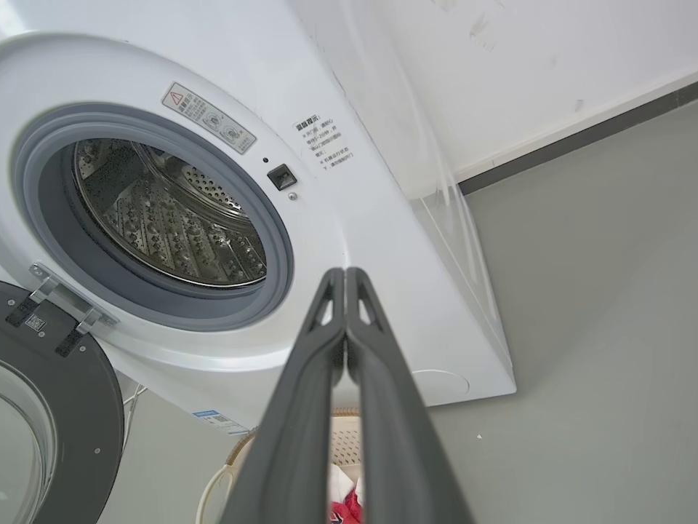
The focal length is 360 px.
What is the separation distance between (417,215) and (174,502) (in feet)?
2.868

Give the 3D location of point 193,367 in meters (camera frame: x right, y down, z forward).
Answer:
(-0.262, 0.176, 0.594)

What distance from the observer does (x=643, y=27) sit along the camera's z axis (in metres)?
0.693

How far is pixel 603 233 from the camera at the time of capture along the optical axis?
2.253 feet

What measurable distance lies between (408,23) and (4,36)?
0.694 m

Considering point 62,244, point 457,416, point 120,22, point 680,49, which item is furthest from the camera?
point 680,49

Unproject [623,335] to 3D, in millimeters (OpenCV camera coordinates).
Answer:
(417, 112, 548)

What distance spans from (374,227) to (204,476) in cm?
76.7

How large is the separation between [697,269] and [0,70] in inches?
35.82

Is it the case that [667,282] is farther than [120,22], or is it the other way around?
[667,282]

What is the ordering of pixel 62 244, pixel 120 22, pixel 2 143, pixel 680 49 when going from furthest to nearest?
pixel 680 49 → pixel 62 244 → pixel 2 143 → pixel 120 22

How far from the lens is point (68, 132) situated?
336 millimetres

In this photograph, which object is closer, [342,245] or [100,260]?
[342,245]

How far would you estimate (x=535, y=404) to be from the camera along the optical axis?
55.0 cm

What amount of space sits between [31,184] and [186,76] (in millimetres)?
257

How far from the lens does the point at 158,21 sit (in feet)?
0.821

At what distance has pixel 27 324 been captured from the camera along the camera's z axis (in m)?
0.468

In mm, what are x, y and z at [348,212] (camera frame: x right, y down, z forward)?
(-1, -48, 346)

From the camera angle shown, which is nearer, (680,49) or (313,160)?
(313,160)

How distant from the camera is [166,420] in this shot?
1.020m

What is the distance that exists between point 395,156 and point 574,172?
68.9 centimetres

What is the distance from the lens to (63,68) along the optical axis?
29.5cm

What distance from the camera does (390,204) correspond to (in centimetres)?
33.6
